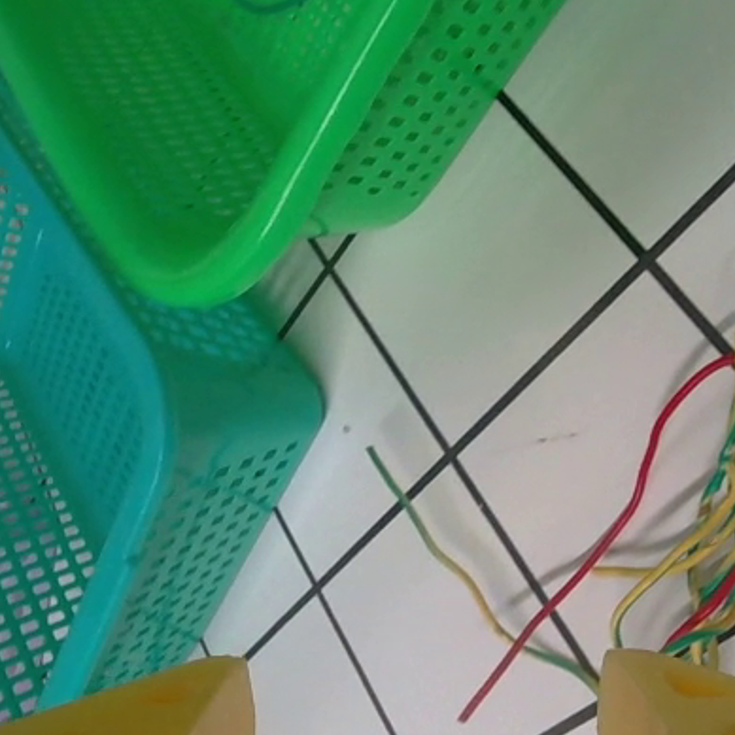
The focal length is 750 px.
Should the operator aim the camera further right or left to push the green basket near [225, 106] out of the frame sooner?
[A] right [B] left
A
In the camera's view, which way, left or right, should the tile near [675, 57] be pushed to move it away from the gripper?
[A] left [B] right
B
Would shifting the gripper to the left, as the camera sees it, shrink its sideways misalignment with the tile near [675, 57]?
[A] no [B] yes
A
